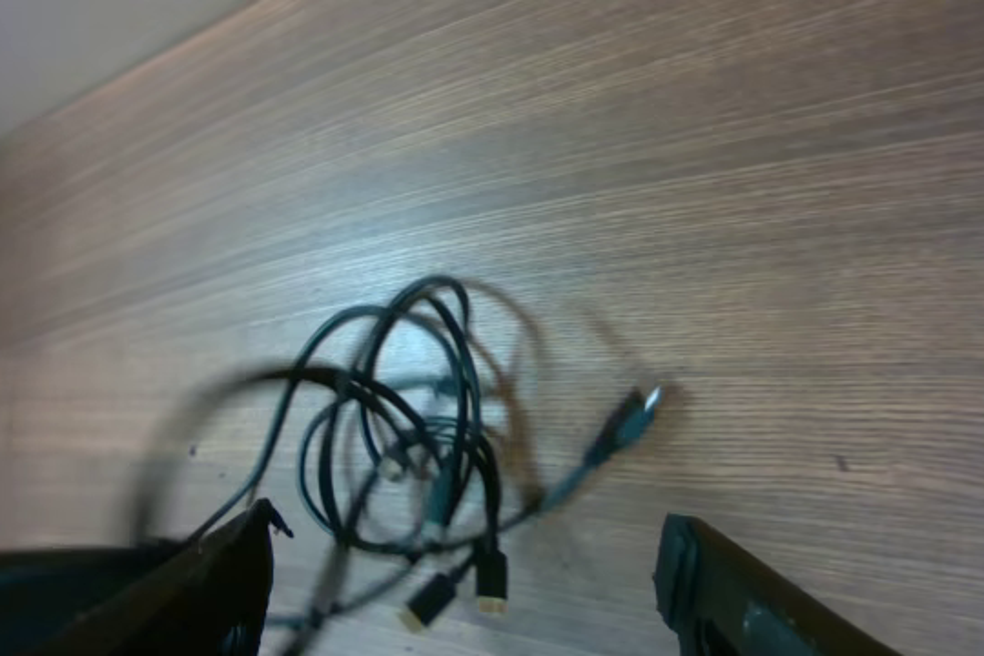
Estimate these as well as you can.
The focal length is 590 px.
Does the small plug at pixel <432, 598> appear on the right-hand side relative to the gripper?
no
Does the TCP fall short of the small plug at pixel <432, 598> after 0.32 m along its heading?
no
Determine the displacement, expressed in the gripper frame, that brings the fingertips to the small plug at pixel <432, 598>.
left 0.021 m, down 0.177 m and forward 0.141 m
